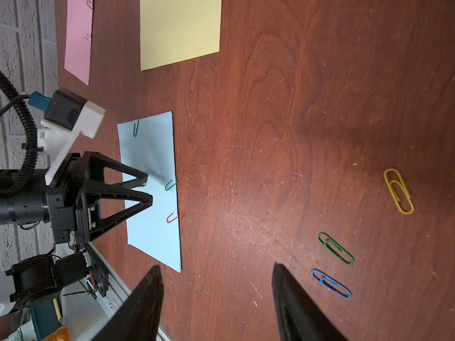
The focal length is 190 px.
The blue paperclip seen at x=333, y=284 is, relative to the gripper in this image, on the right.
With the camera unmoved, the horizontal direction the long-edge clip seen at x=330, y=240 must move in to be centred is left.
